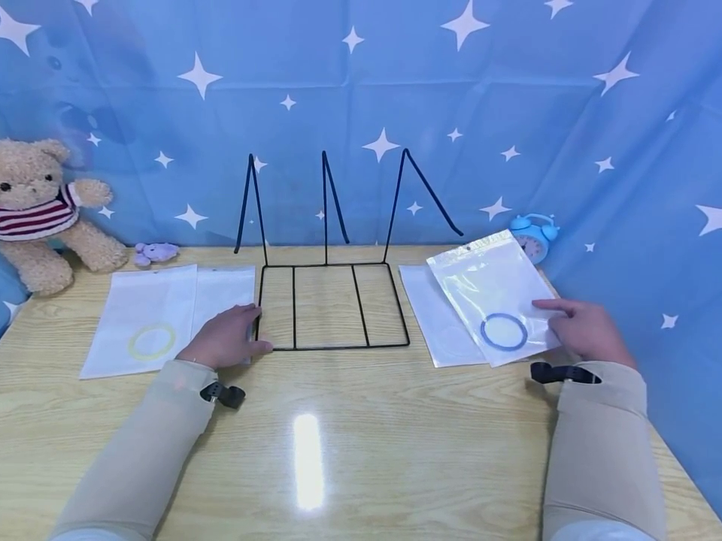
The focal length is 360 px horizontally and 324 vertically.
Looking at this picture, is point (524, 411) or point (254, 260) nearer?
point (524, 411)

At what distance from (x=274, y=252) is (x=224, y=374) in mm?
300

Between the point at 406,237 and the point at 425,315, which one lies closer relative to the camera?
the point at 425,315

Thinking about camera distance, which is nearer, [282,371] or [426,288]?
[282,371]

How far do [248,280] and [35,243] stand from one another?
0.38 metres

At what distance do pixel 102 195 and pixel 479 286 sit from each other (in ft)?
2.29

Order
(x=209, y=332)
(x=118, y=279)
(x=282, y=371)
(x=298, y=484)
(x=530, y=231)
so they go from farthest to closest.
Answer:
(x=530, y=231)
(x=118, y=279)
(x=282, y=371)
(x=209, y=332)
(x=298, y=484)

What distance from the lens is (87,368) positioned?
1.622ft

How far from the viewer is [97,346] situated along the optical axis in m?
0.52

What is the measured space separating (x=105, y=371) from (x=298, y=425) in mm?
308

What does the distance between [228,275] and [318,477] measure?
16.23 inches

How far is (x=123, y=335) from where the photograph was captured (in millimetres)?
543

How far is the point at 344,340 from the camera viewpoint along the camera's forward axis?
0.60 meters

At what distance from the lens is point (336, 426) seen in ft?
1.62

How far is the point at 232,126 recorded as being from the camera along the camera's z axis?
1.811ft

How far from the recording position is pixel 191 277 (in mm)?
652

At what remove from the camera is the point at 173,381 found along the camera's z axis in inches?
16.22

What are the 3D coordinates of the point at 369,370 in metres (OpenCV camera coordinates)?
(0.013, 0.176, 0.567)

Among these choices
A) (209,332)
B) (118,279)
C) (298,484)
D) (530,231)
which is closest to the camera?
(298,484)

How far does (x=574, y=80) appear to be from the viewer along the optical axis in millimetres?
569

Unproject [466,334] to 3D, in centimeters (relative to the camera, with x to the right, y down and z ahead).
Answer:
(17.8, 12.1, 63.3)

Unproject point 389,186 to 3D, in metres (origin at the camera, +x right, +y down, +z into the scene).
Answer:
(0.053, -0.178, 0.688)

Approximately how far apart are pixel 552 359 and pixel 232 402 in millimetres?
547
